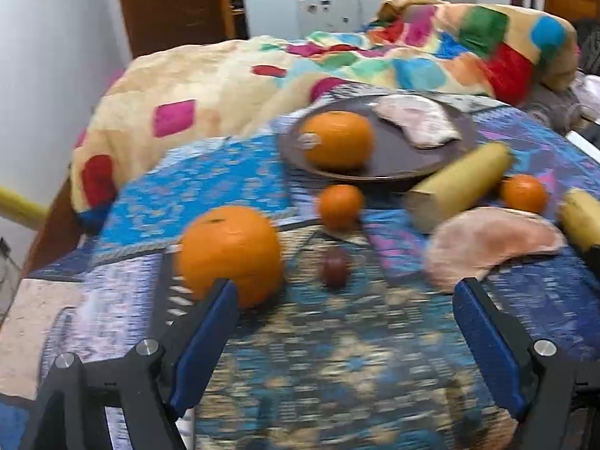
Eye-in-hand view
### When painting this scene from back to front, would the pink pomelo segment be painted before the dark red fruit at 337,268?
yes

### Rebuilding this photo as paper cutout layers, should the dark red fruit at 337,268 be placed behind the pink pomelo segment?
no

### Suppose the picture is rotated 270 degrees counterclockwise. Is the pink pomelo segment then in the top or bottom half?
bottom

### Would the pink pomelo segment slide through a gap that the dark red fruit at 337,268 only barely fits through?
no

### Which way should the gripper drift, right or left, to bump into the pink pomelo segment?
right

